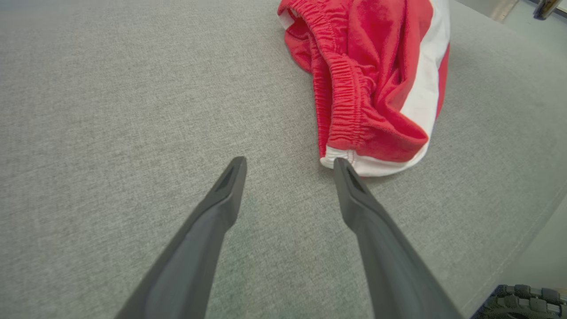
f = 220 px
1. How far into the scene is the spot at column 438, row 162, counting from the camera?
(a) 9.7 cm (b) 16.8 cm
(b)
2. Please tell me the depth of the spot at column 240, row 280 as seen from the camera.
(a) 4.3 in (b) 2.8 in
(a)
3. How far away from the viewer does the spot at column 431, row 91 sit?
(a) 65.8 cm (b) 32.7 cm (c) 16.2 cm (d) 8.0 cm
(c)
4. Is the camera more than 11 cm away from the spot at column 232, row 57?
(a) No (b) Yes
(b)
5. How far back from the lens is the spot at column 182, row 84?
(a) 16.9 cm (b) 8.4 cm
(a)
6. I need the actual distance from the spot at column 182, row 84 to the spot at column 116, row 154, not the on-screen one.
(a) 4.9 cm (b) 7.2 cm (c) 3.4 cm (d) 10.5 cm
(b)
